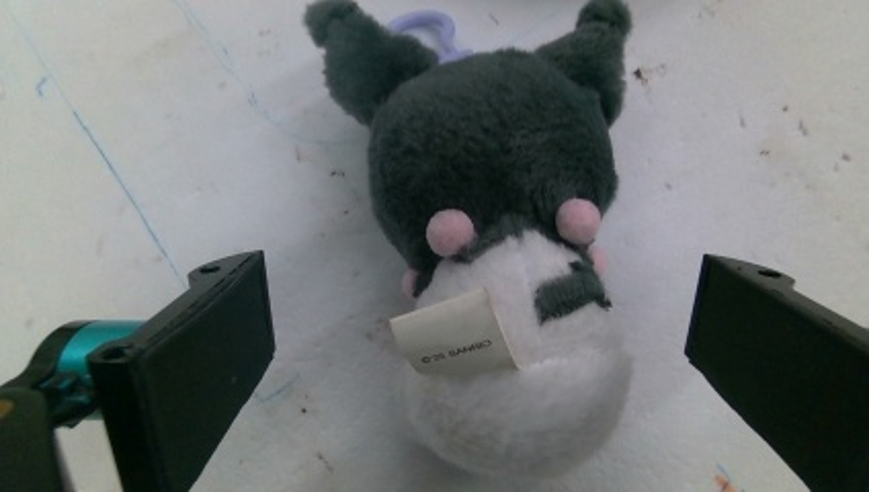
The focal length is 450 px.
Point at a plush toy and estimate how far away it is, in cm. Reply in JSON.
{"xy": [492, 169], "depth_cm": 9.6}
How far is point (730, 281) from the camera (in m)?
0.08
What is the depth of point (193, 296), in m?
0.07
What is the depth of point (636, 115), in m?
0.16
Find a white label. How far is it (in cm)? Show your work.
Pixel: (451, 341)
Opposite edges: (408, 358), (499, 328)
Size in pixels = √((499 − 408)² + (358 − 328)²) = 96 px
Real size ≈ 1.7 cm
Depth = focal length × real size ÷ size in pixels = 450 × 1.7 ÷ 96 = 8.0 cm
